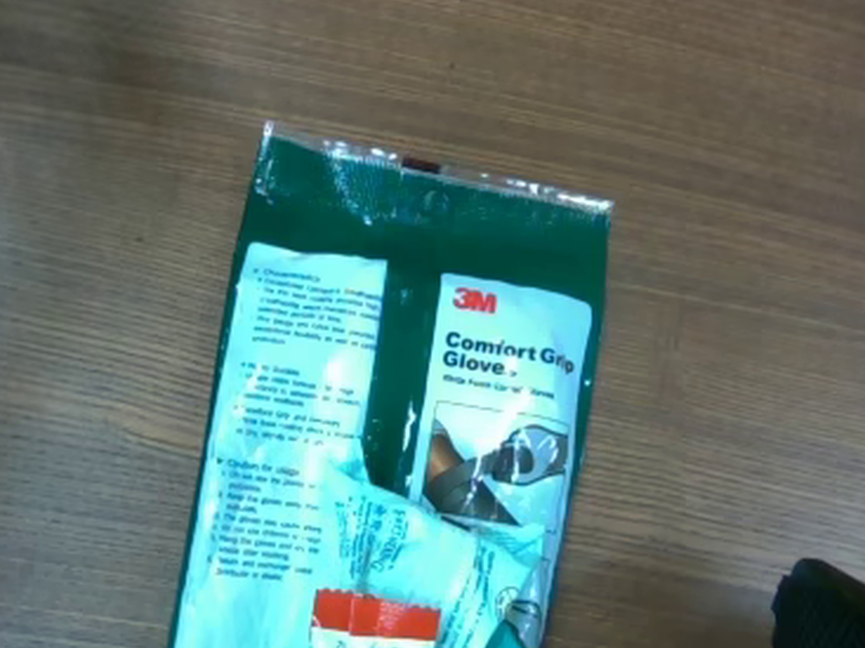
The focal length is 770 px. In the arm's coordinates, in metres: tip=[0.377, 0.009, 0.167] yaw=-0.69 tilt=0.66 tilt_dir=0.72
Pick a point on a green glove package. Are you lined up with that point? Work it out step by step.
Green glove package: at (408, 354)
Spot straight below the gripper: (326, 536)
Error right in the image ≈ 0.028 m
Error up in the image ≈ 0.061 m
Image right, in the arm's axes = (cos(yaw), sin(yaw)) = (cos(-0.69), sin(-0.69)) = (0.771, -0.637)
Image up, in the arm's axes = (-sin(yaw), cos(yaw)) = (0.637, 0.771)
Move = error right × image right + error up × image up = 0.028 × (0.771, -0.637) + 0.061 × (0.637, 0.771) = (0.060, 0.029) m
Target = tip + move = (0.377, 0.009) + (0.060, 0.029) = (0.437, 0.038) m
Length of the move = √(0.060² + 0.029²) = 0.067 m
Lined up (within 0.02 m)? 0.067 ≥ 0.02, so no
